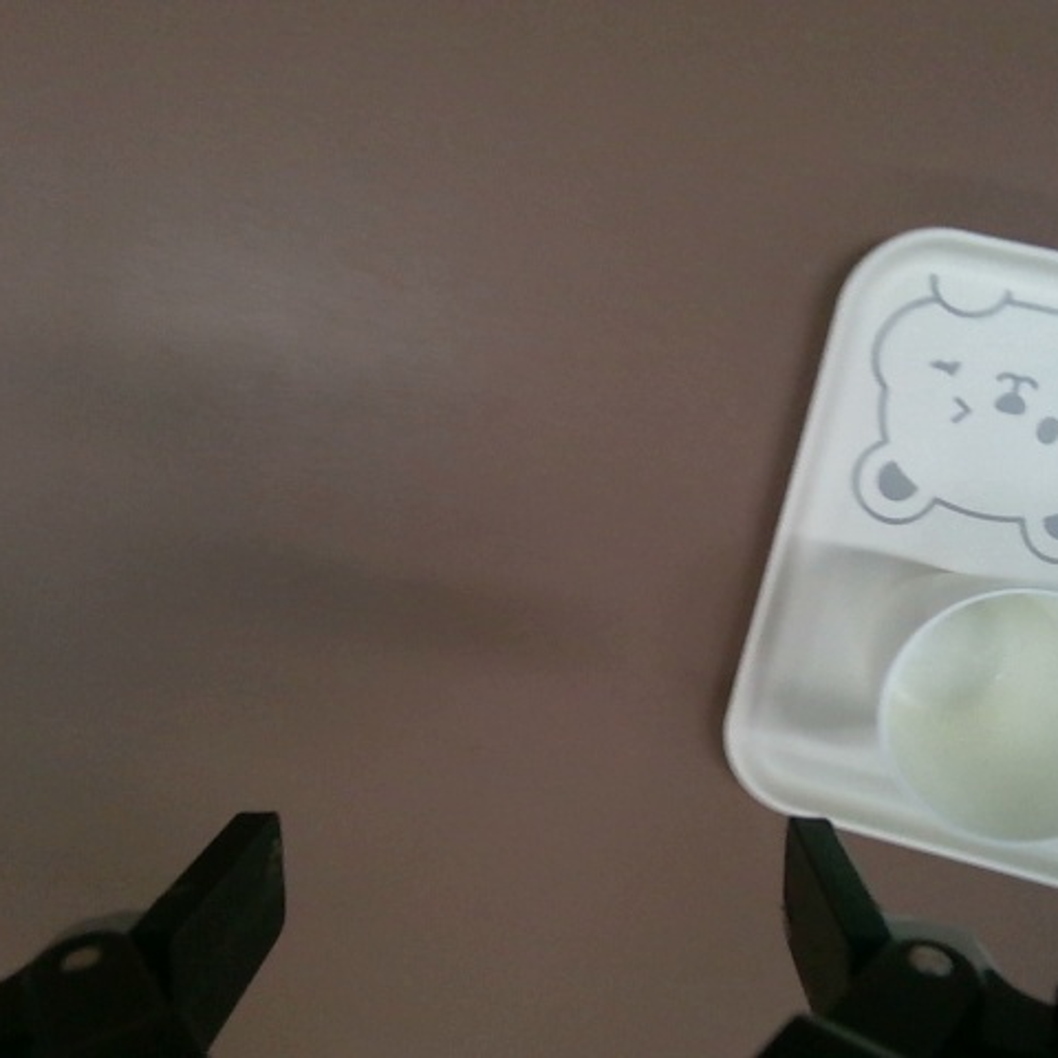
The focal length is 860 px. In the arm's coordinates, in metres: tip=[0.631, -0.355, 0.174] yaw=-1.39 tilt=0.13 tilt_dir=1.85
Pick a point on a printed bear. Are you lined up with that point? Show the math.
Printed bear: pixel (1010, 417)
Going straight down, the gripper lands at: (620, 649)
Gap right in the picture ≈ 0.143 m
Gap up in the picture ≈ 0.089 m
Picture right, in the arm's axes = (cos(yaw), sin(yaw)) = (cos(-1.39), sin(-1.39)) = (0.180, -0.984)
Picture up, in the arm's axes = (-sin(yaw), cos(yaw)) = (0.984, 0.180)
Move = gap right × picture right + gap up × picture up = 0.143 × (0.180, -0.984) + 0.089 × (0.984, 0.180) = (0.113, -0.125) m
Goal = tip + move = (0.631, -0.355) + (0.113, -0.125) = (0.744, -0.480) m
Length of the move = √(0.113² + (-0.125)²) = 0.169 m
Lined up (within 0.02 m)? 0.169 ≥ 0.02, so no
